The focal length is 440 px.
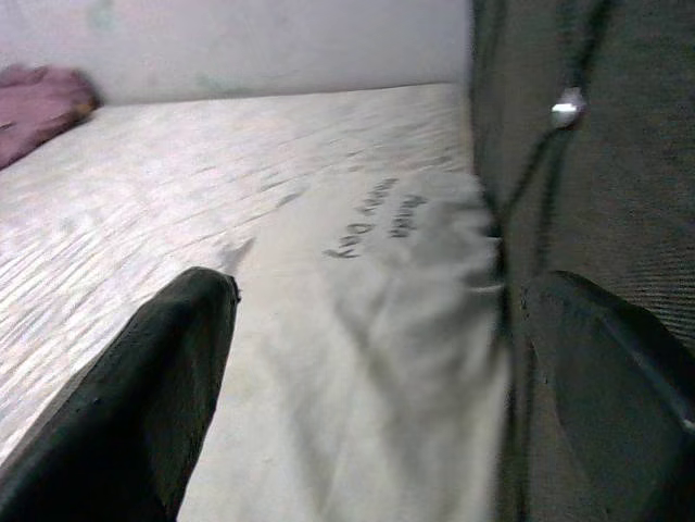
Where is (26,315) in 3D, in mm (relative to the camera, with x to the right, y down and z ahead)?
(-490, 89, 670)

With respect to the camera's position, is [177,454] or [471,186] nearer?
[177,454]

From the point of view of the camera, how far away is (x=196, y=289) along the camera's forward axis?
0.083 metres

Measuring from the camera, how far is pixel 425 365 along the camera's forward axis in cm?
30.0

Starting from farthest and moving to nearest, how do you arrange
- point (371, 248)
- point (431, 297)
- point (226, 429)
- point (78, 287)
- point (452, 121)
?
point (452, 121) → point (78, 287) → point (371, 248) → point (431, 297) → point (226, 429)

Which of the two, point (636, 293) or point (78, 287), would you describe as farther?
point (78, 287)

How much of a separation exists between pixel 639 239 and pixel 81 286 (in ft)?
2.549

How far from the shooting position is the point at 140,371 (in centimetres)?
6.1

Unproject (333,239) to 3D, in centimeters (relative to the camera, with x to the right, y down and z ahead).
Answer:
(-1.4, -1.6, 41.7)

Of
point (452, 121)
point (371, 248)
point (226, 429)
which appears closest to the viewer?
point (226, 429)

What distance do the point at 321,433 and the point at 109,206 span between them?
33.55 inches

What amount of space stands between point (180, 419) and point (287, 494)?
0.201 m

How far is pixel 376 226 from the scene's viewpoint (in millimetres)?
425

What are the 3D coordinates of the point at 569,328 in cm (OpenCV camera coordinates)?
(4.3, 1.4, 8.6)

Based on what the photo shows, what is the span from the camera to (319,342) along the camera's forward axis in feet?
1.035

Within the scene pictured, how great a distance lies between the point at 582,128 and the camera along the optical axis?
0.590 ft

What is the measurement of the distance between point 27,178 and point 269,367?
44.29 inches

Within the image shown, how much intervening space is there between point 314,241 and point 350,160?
56.2cm

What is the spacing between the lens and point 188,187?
0.947 meters

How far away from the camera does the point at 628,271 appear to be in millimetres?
139

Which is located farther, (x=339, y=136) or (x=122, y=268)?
(x=339, y=136)

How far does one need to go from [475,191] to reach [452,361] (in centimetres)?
26.5

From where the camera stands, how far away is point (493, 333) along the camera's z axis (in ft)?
1.126
